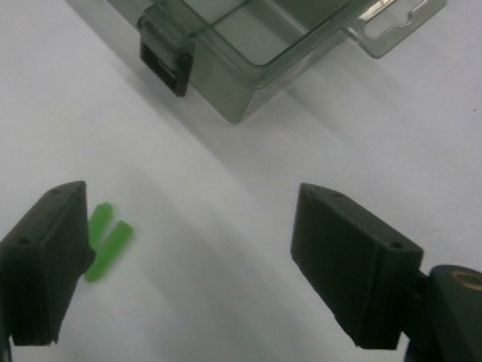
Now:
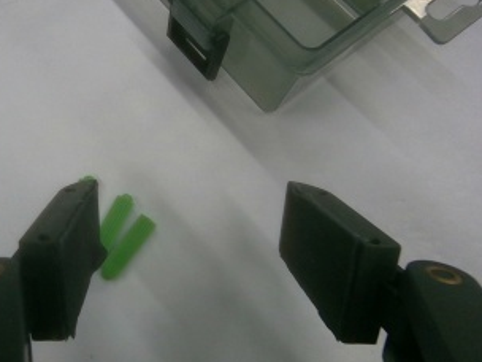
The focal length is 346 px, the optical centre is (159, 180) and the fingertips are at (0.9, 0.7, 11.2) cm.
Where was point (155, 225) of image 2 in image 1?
[135, 231]
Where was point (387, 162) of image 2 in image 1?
[345, 165]
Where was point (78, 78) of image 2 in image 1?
[60, 98]
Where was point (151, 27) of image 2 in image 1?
[126, 52]
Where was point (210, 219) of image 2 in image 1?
[188, 224]
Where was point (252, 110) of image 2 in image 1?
[221, 122]
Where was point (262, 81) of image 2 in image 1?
[225, 96]
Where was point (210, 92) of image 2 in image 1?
[180, 108]
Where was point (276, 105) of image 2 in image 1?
[240, 117]
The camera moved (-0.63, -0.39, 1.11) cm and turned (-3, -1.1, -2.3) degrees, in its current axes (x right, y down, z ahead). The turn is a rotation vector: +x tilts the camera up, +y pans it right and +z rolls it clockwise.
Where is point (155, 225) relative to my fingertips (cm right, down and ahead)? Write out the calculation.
In image 1: (135, 231)
Lens distortion: small
Corrected for the turn = (135, 231) rotated by (3, 1.1, 2.3) degrees = (140, 212)
Parallax in x = 140 - 155 = -15 px
Pixels from centre = 140 - 159 = -19 px
Depth = (focal length * move right - pixels from centre * move ahead) / parallax = (346 * (-0.63) - (-19) * 1.11) / (-15) = (-217.98 - (-21.09)) / (-15) = -196.89 / (-15) = 13.1 cm
Right of the camera = (x - centre x) * depth / focal length = (155 - 159) * 13.1 / 346 = -0.2 cm
Down from the camera = (y - centre y) * depth / focal length = (225 - 180) * 13.1 / 346 = 1.7 cm
From the fingertips = (right, down, depth) - fingertips = (-0.2, 1.7, 13.1) - (0.9, 0.7, 11.2) = (-1.1, 1.0, 1.9) cm
If I closed now, would that point be between the fingertips? maybe
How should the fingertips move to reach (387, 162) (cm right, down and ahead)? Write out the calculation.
In image 1: (345, 165)
Lens distortion: small
Corrected for the turn = (345, 165) rotated by (3, 1.1, 2.3) degrees = (355, 154)
Parallax in x = 355 - 387 = -32 px
Pixels from centre = 355 - 159 = 196 px
Depth = (focal length * move right - pixels from centre * move ahead) / parallax = (346 * (-0.63) - 196 * 1.11) / (-32) = (-217.98 - 217.56) / (-32) = -435.54 / (-32) = 13.6 cm
Right of the camera = (x - centre x) * depth / focal length = (387 - 159) * 13.6 / 346 = 9.0 cm
Down from the camera = (y - centre y) * depth / focal length = (162 - 180) * 13.6 / 346 = -0.7 cm
From the fingertips = (right, down, depth) - fingertips = (9.0, -0.7, 13.6) - (0.9, 0.7, 11.2) = (8.1, -1.4, 2.4) cm
If I closed now, would that point be between the fingertips? no
